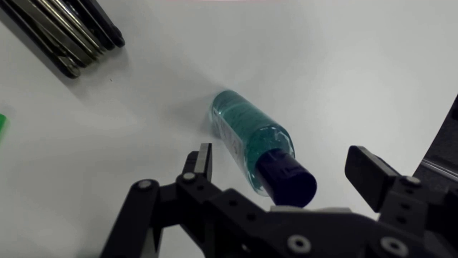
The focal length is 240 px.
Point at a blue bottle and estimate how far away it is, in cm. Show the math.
Pixel: (256, 139)
Endpoints: (238, 165), (287, 132)
Apparent span = sqrt((287 - 238)^2 + (165 - 132)^2) = 59 px
True span: about 3.5 cm
Depth = focal length * true span / apparent span = 240 * 3.5 / 59 = 14.2 cm
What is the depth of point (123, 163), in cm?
21.2
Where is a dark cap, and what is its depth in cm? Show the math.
Pixel: (288, 182)
Endpoints: (269, 195), (299, 163)
Apparent span = sqrt((299 - 269)^2 + (195 - 163)^2) = 44 px
True span: about 2.2 cm
Depth = focal length * true span / apparent span = 240 * 2.2 / 44 = 12.0 cm
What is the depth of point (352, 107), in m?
0.25
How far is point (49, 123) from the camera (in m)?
0.18
